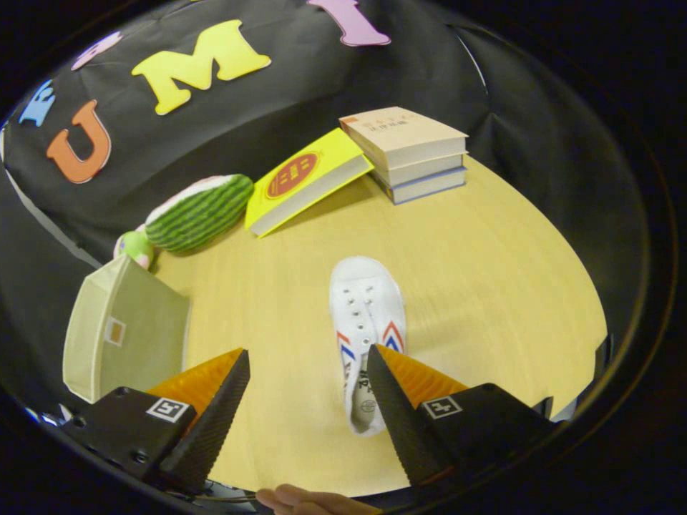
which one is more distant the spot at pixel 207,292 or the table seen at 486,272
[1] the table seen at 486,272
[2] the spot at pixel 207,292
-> [2]
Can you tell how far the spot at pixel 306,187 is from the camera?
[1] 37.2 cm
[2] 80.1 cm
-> [1]
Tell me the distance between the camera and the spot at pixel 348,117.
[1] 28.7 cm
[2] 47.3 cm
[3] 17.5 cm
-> [2]
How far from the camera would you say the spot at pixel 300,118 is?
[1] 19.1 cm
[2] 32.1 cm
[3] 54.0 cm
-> [3]
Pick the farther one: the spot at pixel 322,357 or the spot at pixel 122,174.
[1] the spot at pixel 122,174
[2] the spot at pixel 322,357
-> [1]
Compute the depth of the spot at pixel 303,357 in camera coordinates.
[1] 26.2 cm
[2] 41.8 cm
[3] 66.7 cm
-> [1]
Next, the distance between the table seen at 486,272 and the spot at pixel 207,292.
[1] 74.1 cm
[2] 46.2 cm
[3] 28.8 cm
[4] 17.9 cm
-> [2]
